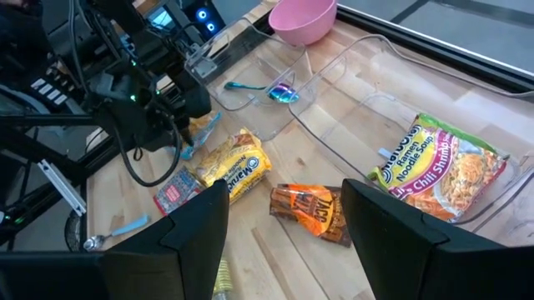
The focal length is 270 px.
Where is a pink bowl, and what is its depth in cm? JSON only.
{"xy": [301, 17], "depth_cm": 62.1}
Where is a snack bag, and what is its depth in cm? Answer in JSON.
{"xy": [442, 166], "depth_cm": 30.2}
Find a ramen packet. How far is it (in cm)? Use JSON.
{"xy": [306, 204], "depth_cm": 37.5}
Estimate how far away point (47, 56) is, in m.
1.54
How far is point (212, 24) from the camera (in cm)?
228.6
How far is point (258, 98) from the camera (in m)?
0.58
